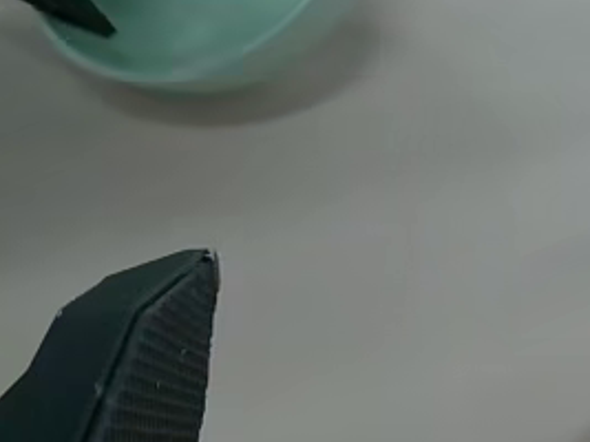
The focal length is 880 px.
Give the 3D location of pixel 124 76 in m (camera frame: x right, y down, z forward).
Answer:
(-0.057, -0.050, 0.301)

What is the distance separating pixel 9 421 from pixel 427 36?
1.022ft

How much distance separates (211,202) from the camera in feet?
0.947

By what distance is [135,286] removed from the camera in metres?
0.088

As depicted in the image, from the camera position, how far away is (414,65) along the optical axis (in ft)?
1.121

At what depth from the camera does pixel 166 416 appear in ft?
0.272

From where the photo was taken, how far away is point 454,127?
0.318m

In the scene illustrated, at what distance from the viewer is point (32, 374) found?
0.073 m

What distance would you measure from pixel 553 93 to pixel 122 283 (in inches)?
10.93

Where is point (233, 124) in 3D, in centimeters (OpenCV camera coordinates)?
(-2.1, -3.5, 31.4)

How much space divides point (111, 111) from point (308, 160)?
7.3 centimetres

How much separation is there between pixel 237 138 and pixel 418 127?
0.066 metres

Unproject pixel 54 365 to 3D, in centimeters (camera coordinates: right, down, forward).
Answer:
(-1.9, 1.2, 7.4)

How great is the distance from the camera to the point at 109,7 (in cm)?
33.0

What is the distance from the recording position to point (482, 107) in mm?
327

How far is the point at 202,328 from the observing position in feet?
0.324
